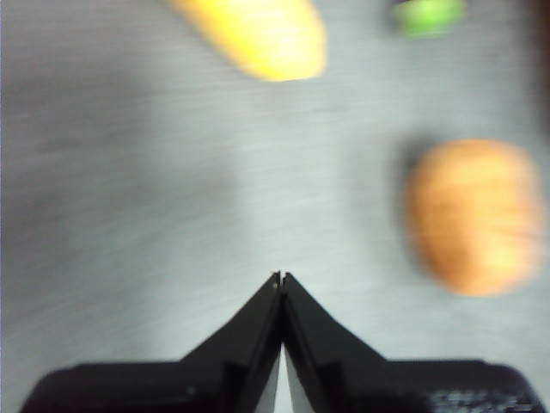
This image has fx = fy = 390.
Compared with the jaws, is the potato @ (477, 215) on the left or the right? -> In the photo, the potato @ (477, 215) is found to the right of the gripper.
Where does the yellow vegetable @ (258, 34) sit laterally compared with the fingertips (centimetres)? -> To line the gripper up with the yellow vegetable @ (258, 34), it needs to move 1.1 cm to the left.
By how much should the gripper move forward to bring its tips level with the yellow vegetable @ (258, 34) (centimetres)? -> Along the gripper's pointing direction, the yellow vegetable @ (258, 34) lies ahead of the fingertips by 9.5 cm.
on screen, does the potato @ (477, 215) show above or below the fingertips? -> The potato @ (477, 215) appears above the fingertips in the picture.
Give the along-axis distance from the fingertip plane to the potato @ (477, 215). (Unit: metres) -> In the pointing direction, the distance still to close between the jaws and the potato @ (477, 215) is 0.081 m.
